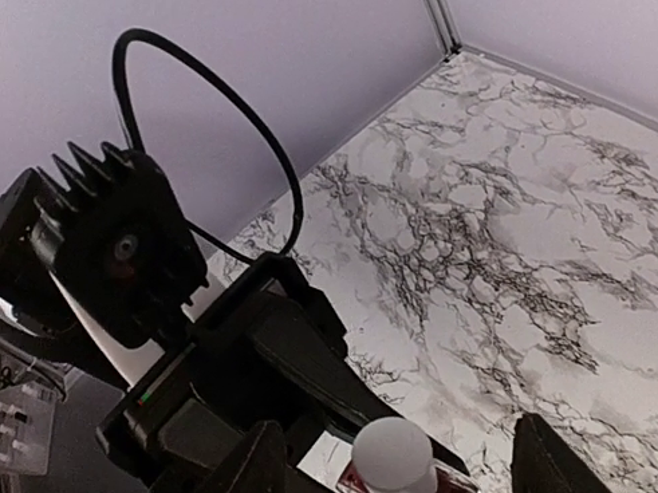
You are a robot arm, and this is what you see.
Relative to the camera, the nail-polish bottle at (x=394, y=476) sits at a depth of 7.8 cm.
